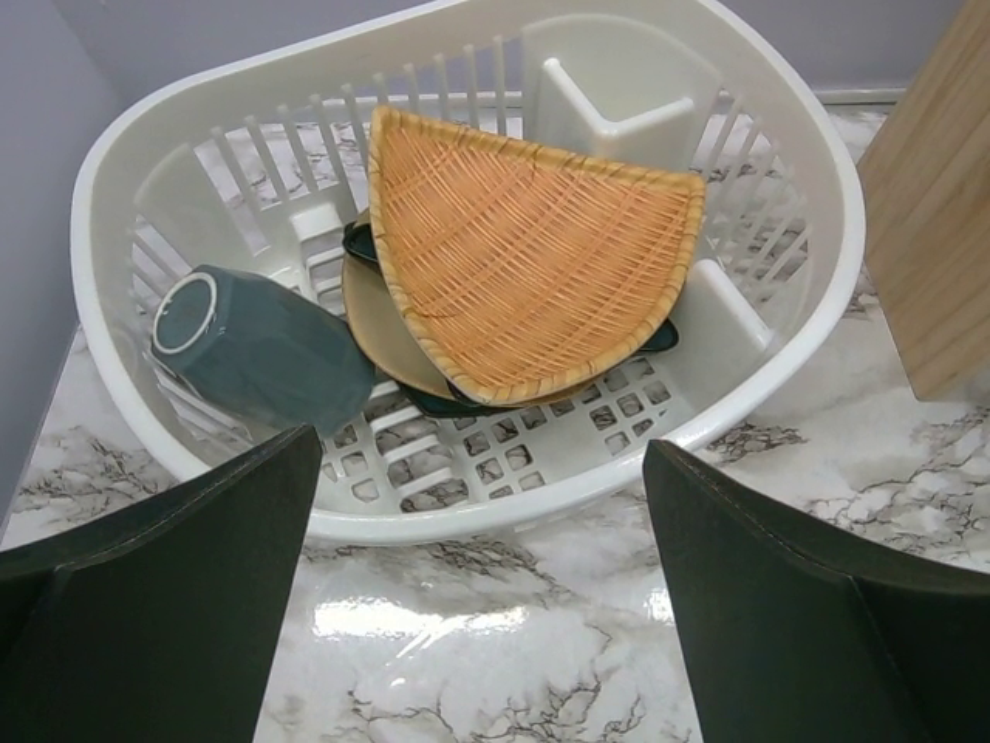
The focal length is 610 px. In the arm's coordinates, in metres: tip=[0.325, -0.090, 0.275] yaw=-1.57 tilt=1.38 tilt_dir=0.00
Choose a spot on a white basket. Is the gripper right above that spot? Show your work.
White basket: pixel (228, 171)
Where the gripper would land: (497, 609)
Offset right in the image ≈ -0.184 m
Offset up in the image ≈ 0.271 m
Image right, in the arm's axes = (cos(yaw), sin(yaw)) = (cos(-1.57), sin(-1.57)) = (0.001, -1.000)
Image up, in the arm's axes = (-sin(yaw), cos(yaw)) = (1.000, 0.001)
Move = offset right · image right + offset up · image up = -0.184 · (0.001, -1.000) + 0.271 · (1.000, 0.001) = (0.271, 0.184) m
Goal = tip + move = (0.325, -0.090) + (0.271, 0.184) = (0.596, 0.094) m
Length of the move = √(0.271² + 0.184²) = 0.328 m
Lined up (within 0.02 m)? 0.328 ≥ 0.02, so no
